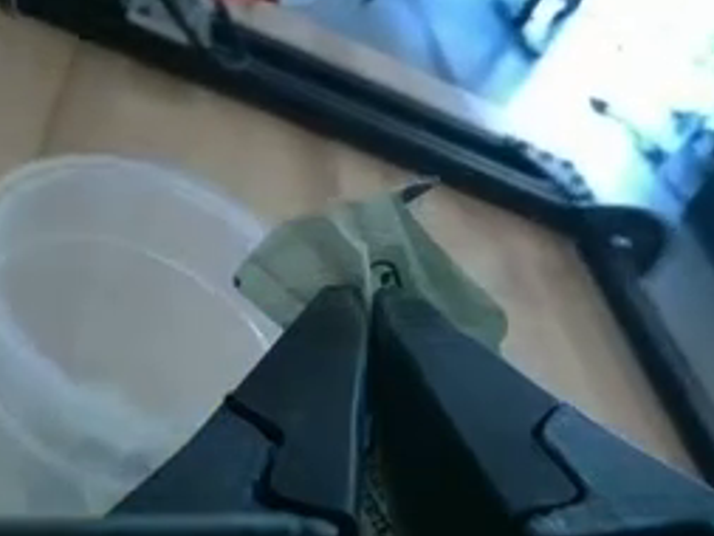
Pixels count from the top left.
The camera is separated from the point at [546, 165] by 65.3 cm.
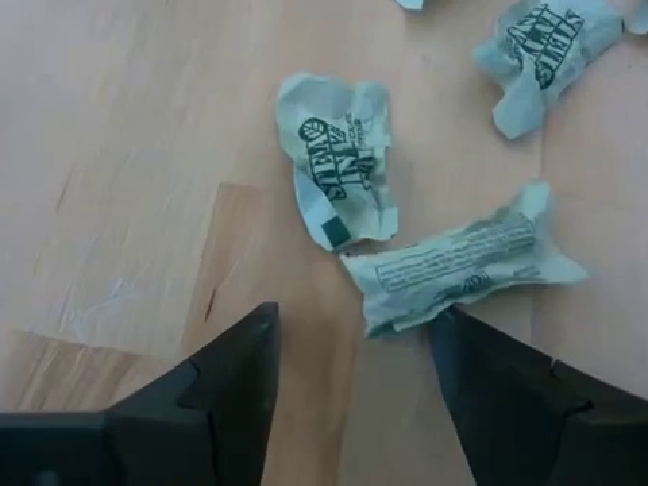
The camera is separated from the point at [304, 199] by 11.3 cm.
